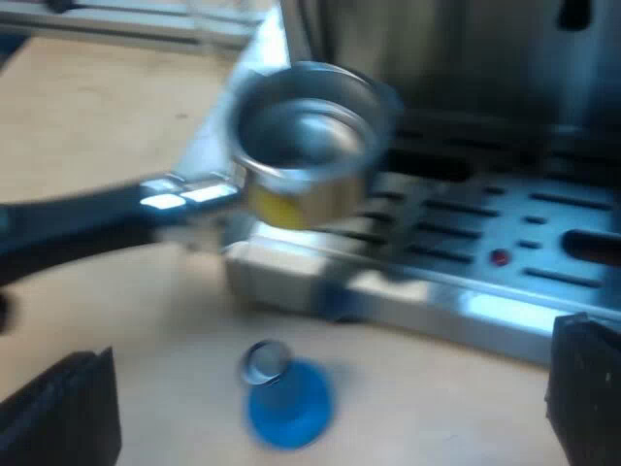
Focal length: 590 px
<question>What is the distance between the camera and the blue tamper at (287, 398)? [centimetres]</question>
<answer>30.3 cm</answer>
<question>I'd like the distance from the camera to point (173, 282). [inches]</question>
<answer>16.0 in</answer>
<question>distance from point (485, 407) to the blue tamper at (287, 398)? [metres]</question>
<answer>0.110 m</answer>
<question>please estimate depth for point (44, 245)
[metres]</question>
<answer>0.215 m</answer>
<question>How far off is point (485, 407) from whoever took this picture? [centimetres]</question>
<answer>32.6 cm</answer>
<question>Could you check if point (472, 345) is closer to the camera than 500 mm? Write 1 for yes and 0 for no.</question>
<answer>1</answer>
